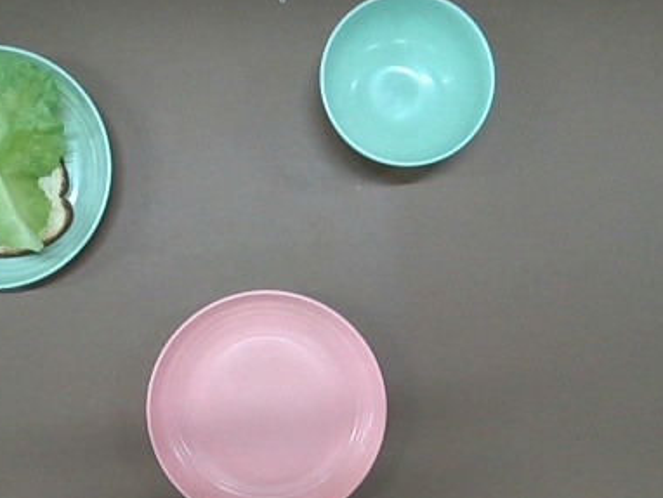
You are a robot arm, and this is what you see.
**Question:** Report the depth value at the pink plate at (266, 410). Use a full sentence.
**Answer:** Relative to the camera, the pink plate at (266, 410) sits at a depth of 56.3 cm.

**Question:** Estimate the distance between the camera and the spot at (424, 365). Use a full sentence.
**Answer:** Seen from the camera, the spot at (424, 365) lies at a depth of 57.9 cm.

**Question:** depth from camera for the spot at (221, 58)
Use a full sentence.
**Answer:** The camera depth at the spot at (221, 58) is 57.3 cm.

**Question:** At what distance from the camera does the spot at (304, 80) appear? Use a full sentence.
**Answer:** The depth of the spot at (304, 80) is 57.9 cm.

**Question:** how far apart the pink plate at (266, 410) and the spot at (18, 405)
Use a full sentence.
**Answer:** Measured in 3D, the distance from the pink plate at (266, 410) to the spot at (18, 405) is 21.5 cm.

**Question:** From the camera, how far is the spot at (479, 479)? Use a full sentence.
**Answer:** Looking through the camera, the spot at (479, 479) is about 57.9 cm away.

